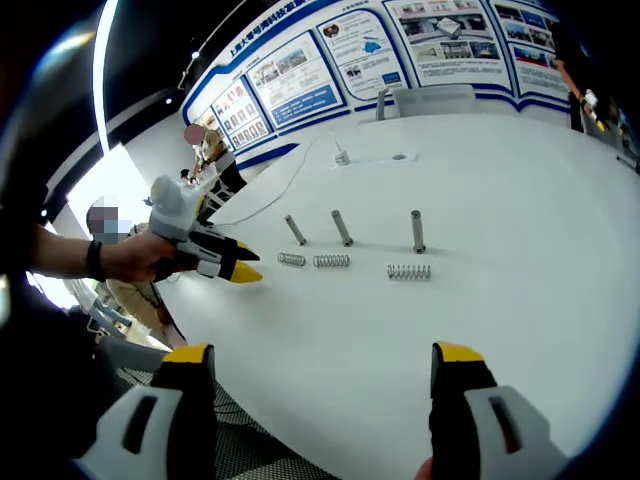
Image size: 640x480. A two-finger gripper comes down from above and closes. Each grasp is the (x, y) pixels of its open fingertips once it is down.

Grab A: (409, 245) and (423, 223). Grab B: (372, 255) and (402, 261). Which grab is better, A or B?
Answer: A

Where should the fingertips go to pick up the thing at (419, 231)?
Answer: [[397, 243], [436, 224]]

